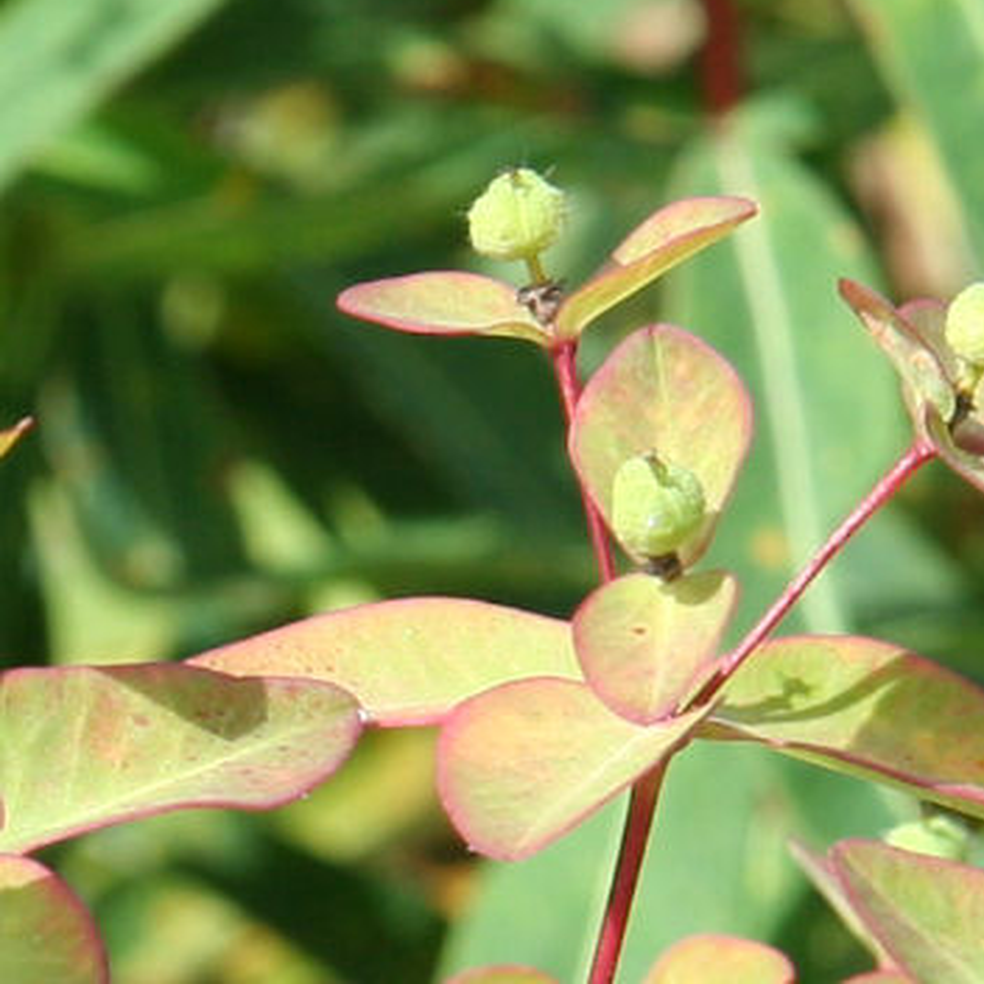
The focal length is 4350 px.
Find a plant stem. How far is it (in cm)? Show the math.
Position in the image: (817, 566)
Endpoints: (691, 705), (926, 443)
Size in the image = √((926 - 691)² + (705 - 443)²) = 352 px
Real size ≈ 1.7 cm
Depth = focal length × real size / size in the image = 4350 × 1.7 / 352 = 21.0 cm
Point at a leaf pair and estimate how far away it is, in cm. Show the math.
Position in the image: (571, 311)
Endpoints: (348, 311), (750, 216)
Size in the image = √((750 - 348)² + (311 - 216)²) = 413 px
Real size ≈ 2.1 cm
Depth = focal length × real size / size in the image = 4350 × 2.1 / 413 = 22.1 cm
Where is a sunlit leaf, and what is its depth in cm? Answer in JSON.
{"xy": [909, 731], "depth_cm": 21.6}
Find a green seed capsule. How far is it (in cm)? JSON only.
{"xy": [655, 507], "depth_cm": 20.5}
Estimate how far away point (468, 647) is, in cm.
21.7
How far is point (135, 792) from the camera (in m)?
0.210
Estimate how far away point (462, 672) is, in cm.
21.7
